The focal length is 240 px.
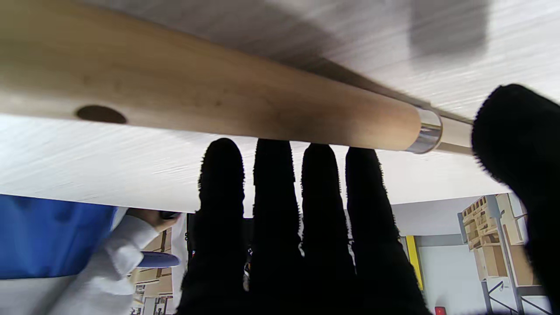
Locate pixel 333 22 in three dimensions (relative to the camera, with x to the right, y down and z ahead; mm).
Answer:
(16, -44, 78)

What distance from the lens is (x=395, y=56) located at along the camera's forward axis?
9.6 cm

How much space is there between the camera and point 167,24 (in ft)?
0.24

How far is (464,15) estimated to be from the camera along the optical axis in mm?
79

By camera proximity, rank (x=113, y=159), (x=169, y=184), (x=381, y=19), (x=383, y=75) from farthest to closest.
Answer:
(x=169, y=184), (x=113, y=159), (x=383, y=75), (x=381, y=19)

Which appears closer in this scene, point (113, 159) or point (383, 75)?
point (383, 75)

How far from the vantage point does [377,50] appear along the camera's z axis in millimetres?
92

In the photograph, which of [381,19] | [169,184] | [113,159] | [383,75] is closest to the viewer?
[381,19]

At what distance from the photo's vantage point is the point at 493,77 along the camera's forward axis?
0.11m

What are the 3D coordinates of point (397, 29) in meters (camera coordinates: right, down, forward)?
(0.039, -0.044, 0.082)

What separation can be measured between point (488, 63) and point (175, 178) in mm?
250

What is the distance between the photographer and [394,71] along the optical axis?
0.10 metres

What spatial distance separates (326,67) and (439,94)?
70 mm

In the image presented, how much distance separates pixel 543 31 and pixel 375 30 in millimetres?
67

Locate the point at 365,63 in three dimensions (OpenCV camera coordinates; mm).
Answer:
(33, -38, 99)

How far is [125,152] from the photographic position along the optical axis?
6.49 inches

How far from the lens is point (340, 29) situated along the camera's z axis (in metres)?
0.08

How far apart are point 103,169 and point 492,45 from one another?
259 mm

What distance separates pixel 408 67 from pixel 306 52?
1.87 inches

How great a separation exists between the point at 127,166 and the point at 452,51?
0.22 metres

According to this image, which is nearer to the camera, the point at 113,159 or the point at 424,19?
the point at 424,19

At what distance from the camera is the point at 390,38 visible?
0.284 feet
